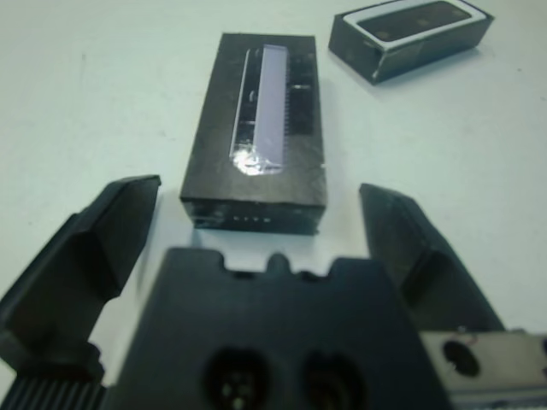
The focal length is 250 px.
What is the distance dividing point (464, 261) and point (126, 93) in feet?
0.650

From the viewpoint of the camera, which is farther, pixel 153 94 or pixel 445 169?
pixel 153 94

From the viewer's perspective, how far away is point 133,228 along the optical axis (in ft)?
0.302

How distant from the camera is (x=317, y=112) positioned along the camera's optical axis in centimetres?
11.1

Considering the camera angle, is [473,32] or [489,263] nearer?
[489,263]

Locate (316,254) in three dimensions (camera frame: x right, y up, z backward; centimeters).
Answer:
(2.3, -2.0, -10.4)

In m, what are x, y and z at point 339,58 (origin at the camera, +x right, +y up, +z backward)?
(0.054, 0.101, -0.172)

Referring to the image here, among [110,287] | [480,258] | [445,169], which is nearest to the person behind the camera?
[110,287]

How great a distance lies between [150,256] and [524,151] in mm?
195

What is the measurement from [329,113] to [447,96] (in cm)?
7.6

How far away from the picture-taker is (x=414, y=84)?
15.8 centimetres

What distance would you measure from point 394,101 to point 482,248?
9.4 centimetres

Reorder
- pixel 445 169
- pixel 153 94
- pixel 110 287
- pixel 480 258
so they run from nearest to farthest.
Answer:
pixel 110 287 → pixel 480 258 → pixel 445 169 → pixel 153 94

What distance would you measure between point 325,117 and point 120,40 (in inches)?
6.53

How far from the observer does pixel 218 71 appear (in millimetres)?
125

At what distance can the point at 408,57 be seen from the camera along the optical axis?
0.156 meters

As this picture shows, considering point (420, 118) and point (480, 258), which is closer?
point (480, 258)

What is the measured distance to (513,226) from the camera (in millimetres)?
109

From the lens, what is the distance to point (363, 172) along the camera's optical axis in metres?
0.124

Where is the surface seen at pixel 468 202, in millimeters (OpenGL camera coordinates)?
(96, 2, -115)

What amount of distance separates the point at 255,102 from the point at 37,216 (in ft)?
0.370

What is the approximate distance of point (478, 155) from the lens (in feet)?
0.425

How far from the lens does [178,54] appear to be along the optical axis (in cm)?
17.6
